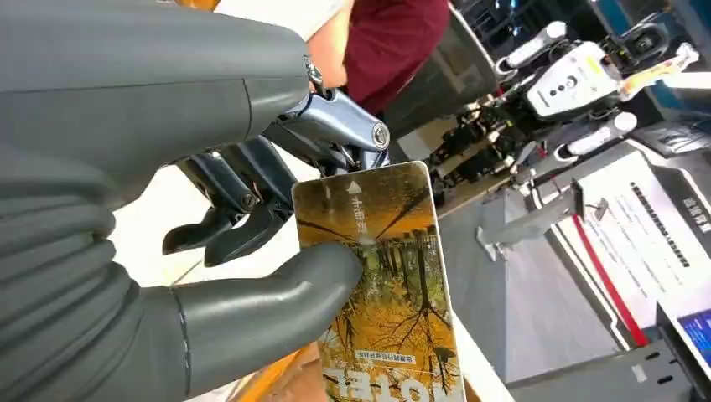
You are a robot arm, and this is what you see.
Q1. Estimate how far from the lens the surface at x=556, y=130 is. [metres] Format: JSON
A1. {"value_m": 1.88}

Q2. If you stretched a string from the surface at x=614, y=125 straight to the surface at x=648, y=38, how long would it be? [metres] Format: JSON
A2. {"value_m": 0.43}

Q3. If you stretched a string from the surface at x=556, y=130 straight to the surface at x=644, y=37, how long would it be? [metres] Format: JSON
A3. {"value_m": 0.53}

